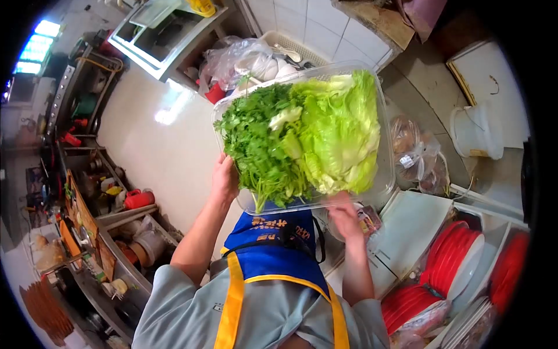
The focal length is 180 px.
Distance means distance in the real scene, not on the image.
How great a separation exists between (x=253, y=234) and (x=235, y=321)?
1.060 ft

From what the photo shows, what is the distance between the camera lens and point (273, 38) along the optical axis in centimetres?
64.7

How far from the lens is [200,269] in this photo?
0.364 metres

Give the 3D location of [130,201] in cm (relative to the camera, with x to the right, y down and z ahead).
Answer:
(-113.1, 15.6, 121.6)

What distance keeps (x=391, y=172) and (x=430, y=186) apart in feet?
2.076

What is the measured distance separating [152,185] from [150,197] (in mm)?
265

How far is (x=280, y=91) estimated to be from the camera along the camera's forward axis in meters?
0.316

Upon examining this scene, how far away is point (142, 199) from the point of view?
130.6cm

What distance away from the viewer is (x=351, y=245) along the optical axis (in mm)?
391

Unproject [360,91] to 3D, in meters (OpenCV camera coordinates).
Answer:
(0.168, -0.157, 0.245)

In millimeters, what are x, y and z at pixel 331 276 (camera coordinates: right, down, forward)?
(423, 578, 933)

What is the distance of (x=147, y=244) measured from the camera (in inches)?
44.43

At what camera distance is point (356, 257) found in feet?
1.232

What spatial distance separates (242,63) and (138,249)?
143.2 cm

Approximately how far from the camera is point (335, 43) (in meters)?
0.481

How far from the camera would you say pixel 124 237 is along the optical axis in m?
1.124
